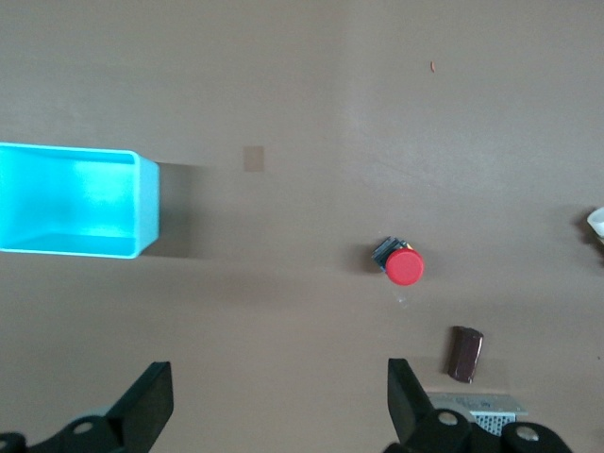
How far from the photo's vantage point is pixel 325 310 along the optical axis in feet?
1.502

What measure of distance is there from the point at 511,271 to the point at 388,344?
178 mm

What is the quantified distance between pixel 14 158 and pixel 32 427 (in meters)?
0.354

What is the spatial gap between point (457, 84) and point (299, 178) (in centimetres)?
21.1

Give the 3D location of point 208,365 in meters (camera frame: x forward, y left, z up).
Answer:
(0.467, 0.124, -0.173)

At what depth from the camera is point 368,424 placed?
481 millimetres

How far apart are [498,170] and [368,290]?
0.695 ft

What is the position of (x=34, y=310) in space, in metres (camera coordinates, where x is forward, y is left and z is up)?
(0.455, 0.340, -0.100)

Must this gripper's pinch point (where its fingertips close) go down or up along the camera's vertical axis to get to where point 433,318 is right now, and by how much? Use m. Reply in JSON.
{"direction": "down", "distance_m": 0.049}

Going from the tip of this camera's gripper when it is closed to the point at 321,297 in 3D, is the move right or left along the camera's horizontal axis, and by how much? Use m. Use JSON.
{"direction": "right", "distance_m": 0.031}

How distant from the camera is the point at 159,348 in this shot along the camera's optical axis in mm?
464

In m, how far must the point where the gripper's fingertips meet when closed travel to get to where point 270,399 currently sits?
0.351

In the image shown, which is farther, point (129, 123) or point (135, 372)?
point (135, 372)

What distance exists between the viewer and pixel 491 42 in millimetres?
412

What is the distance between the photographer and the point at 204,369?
468mm

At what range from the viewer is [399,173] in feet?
1.421

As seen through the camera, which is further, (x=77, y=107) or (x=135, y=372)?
(x=135, y=372)

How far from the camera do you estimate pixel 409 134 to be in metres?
0.427

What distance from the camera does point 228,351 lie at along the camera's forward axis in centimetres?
46.5

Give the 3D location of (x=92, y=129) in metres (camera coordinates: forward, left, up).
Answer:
(0.424, 0.248, 0.118)

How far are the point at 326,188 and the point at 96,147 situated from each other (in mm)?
274

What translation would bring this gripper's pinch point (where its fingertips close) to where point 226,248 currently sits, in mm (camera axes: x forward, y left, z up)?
(281, 84, 40)

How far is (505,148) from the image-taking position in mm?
430

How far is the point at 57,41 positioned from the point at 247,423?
1.691 feet
